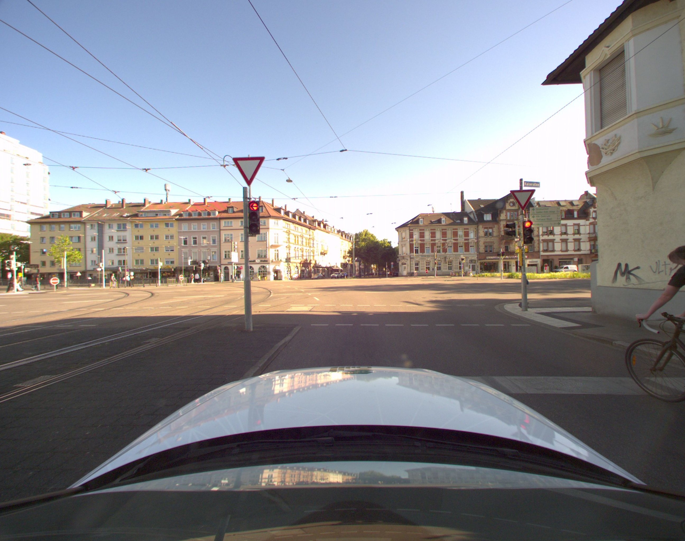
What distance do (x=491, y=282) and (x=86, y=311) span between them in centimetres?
2831

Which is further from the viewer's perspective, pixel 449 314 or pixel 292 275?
pixel 292 275

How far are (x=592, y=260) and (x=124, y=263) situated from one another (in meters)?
80.6

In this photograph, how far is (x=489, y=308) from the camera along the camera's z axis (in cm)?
960

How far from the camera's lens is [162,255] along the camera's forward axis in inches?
2301

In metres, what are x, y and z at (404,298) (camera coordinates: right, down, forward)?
(2.95, 1.48, 13.19)

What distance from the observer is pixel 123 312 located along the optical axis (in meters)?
9.96

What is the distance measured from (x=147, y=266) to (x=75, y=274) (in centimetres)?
1684

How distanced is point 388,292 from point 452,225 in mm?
46897

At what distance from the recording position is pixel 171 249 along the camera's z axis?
58.6m

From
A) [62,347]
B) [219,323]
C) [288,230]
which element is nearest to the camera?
[62,347]

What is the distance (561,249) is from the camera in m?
56.8

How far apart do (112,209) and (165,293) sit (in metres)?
63.3

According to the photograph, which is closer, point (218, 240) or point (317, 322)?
point (317, 322)

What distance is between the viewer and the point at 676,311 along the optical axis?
2879 mm

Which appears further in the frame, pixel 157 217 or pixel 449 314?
pixel 157 217

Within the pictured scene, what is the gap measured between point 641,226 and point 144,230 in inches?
2958

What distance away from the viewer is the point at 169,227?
192 feet

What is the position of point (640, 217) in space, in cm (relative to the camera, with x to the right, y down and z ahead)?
(734, -127, 642)

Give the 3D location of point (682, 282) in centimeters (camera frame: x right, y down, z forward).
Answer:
(342, 14, 262)

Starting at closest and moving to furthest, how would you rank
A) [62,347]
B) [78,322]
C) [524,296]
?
[62,347], [78,322], [524,296]

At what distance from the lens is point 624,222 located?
6.79 m

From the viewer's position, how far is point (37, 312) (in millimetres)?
10835
